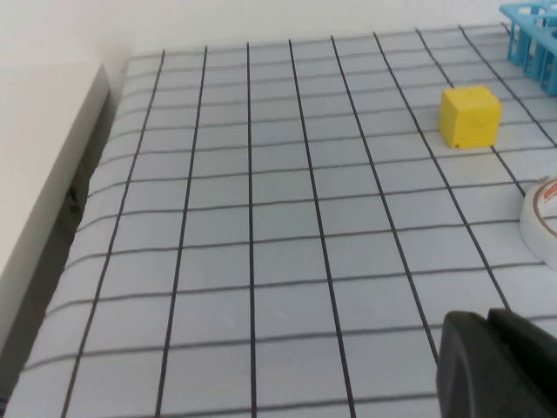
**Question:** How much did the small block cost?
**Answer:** Can't tell from the photo.

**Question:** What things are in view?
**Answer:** A yellow cube, a blue object, a round white object, a surface with a grid of dark lines, and a dark gripper.

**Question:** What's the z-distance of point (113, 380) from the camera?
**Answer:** It's roughly 12.1 inches from the lens.

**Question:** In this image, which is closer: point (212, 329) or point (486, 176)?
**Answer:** point (212, 329)

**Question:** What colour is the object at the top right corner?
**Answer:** The object at the top right corner is blue.

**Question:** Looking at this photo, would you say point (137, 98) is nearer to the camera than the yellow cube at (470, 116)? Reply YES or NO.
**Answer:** NO.

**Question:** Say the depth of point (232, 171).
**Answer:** It's about 18.3 inches away.

